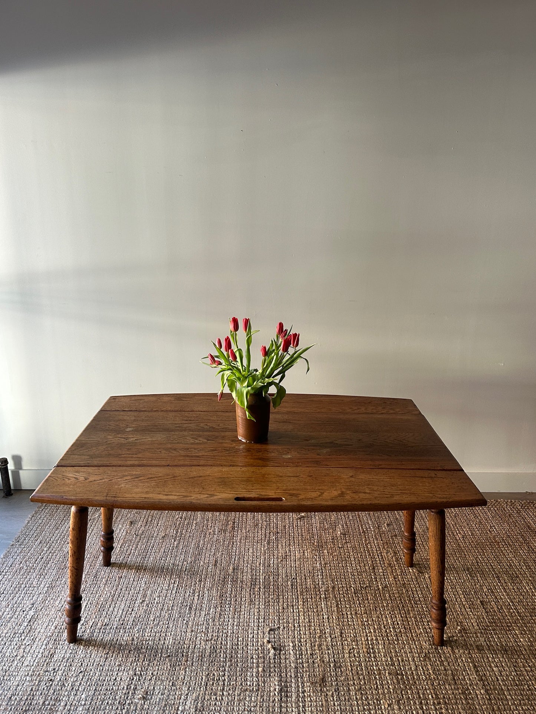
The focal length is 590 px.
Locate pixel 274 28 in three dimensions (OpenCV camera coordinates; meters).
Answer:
(0.03, -1.37, 2.46)

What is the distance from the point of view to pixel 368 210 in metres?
2.65

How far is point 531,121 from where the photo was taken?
256 cm

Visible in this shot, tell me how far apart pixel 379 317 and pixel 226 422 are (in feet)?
3.35

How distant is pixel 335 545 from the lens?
2.48 meters

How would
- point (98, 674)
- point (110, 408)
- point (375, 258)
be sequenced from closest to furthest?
1. point (98, 674)
2. point (110, 408)
3. point (375, 258)

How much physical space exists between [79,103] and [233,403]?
57.7 inches

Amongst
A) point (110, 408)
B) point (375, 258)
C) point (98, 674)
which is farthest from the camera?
point (375, 258)

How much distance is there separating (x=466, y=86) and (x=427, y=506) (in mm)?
1840

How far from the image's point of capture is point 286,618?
2.05 m

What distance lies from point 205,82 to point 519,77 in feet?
4.40

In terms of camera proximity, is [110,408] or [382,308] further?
[382,308]

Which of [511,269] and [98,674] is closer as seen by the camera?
[98,674]

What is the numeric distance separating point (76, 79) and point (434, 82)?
1532mm

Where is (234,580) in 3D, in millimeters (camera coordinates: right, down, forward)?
(-128, 855, 2246)

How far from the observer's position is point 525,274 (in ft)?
8.98

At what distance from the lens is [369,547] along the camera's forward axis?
2463 mm

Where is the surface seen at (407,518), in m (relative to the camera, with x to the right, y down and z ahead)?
(0.55, 0.64, 2.33)

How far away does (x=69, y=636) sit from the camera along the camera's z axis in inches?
76.3

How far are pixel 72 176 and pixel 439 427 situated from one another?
2.08m

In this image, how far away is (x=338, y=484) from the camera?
175cm

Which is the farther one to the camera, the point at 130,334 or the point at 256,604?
the point at 130,334

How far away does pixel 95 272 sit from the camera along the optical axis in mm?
2736
